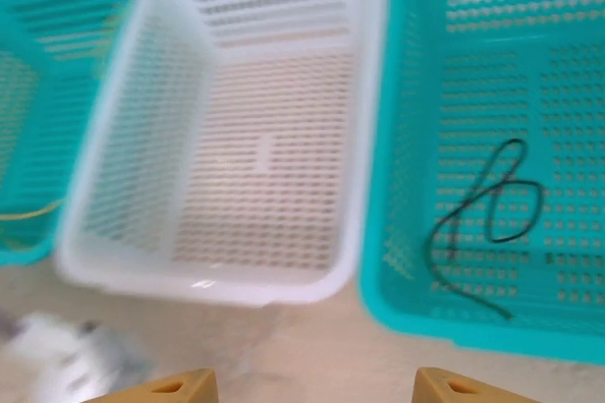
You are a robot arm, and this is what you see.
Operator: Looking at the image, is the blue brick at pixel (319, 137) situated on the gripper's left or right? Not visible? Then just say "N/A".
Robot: N/A
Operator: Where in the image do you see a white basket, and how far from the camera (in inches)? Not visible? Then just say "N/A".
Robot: (244, 153), 17.6 in
